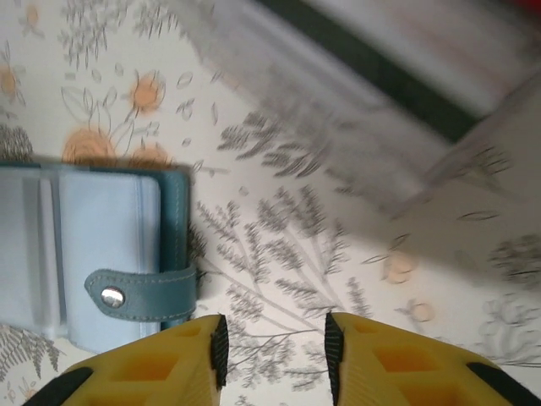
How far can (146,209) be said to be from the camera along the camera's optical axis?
150mm

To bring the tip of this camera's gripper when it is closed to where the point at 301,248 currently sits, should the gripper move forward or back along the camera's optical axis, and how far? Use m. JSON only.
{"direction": "forward", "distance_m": 0.043}

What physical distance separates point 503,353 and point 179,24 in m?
0.18

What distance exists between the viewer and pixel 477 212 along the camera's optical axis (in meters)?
0.11

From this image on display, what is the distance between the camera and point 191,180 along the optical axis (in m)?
0.15

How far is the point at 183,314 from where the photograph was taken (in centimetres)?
14.4

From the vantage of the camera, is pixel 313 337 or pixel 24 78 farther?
pixel 24 78

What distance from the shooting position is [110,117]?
0.17m

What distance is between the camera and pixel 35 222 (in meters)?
0.18

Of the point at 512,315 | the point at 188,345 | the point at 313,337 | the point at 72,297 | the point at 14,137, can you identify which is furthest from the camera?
the point at 14,137

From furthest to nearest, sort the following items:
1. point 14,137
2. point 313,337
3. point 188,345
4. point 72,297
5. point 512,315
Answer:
point 14,137, point 72,297, point 313,337, point 512,315, point 188,345

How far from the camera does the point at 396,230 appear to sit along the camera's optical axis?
12.1 cm

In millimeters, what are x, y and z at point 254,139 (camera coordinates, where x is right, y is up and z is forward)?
(-8, 27, 138)

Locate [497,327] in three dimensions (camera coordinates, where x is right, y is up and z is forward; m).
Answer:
(0.077, -0.043, 0.112)

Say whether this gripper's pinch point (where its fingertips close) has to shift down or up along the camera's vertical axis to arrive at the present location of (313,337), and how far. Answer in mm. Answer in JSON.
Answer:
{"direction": "down", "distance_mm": 21}

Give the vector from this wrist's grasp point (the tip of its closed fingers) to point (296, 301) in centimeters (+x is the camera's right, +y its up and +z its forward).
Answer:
(0.9, -0.6, 4.6)

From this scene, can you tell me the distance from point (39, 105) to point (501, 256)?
23.4 centimetres

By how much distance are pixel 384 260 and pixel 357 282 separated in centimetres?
1.4

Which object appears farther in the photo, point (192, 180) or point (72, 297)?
point (72, 297)

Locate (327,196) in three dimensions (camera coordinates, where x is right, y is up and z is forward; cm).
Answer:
(2.1, 0.2, 12.9)

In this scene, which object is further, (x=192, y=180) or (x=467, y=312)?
(x=192, y=180)

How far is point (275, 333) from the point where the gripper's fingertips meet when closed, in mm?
56

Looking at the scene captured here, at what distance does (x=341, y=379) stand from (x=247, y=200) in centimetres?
8.0

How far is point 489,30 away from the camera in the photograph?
0.10 meters

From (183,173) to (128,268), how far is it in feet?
0.18

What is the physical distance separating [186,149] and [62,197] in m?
0.07

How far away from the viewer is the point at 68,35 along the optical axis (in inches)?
6.72
